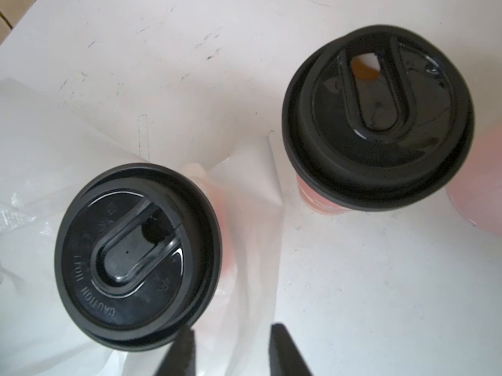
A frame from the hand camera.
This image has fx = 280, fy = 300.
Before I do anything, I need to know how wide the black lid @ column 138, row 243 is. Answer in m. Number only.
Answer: 0.091
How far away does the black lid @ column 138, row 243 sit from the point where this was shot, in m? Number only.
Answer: 0.148
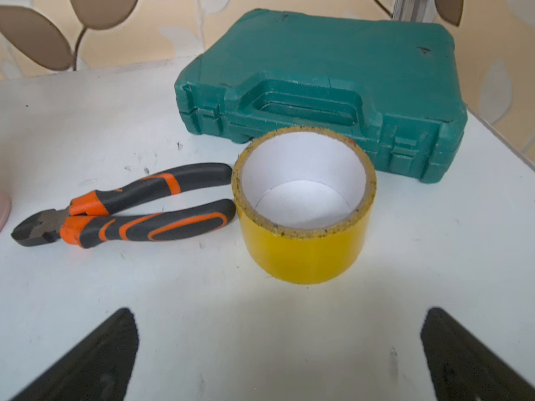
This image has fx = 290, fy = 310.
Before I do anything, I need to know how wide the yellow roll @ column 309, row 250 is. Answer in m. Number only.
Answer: 0.080
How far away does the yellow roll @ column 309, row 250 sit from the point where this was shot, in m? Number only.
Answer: 0.156
